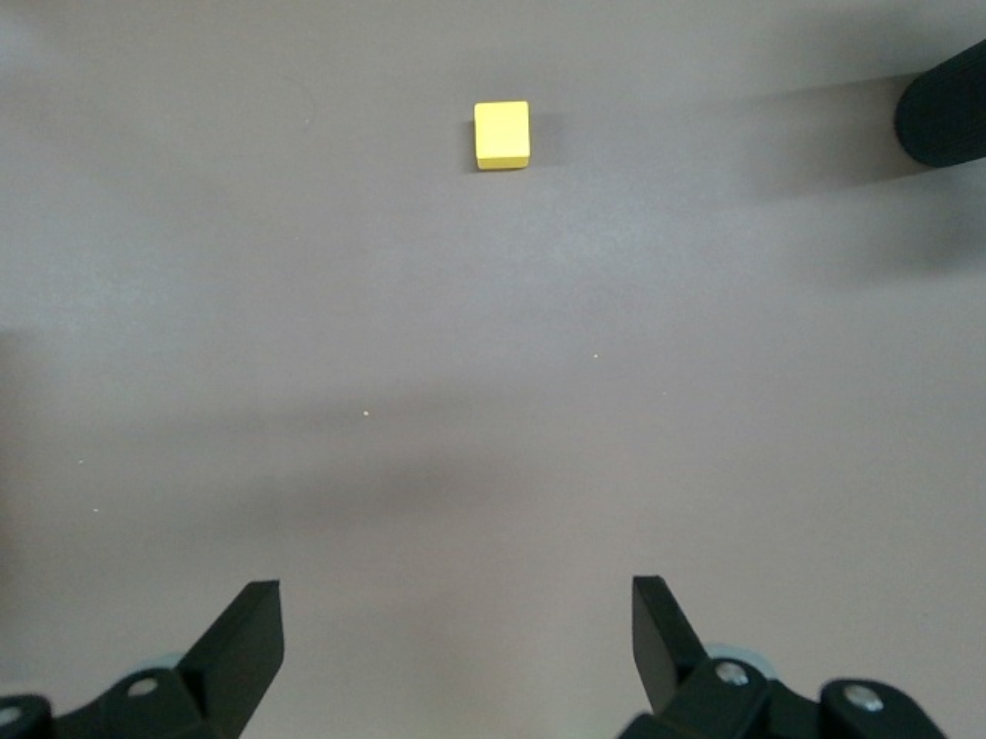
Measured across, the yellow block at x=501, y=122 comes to 4.8cm.
